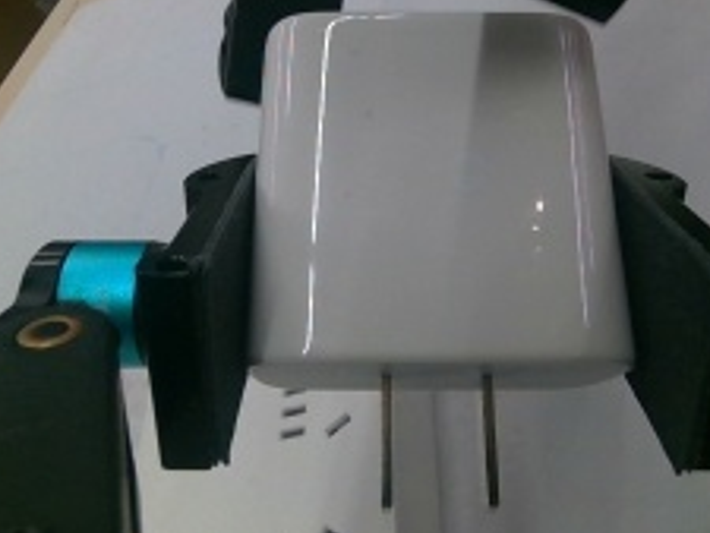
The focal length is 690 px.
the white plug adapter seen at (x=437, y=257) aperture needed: 1.9 inches.
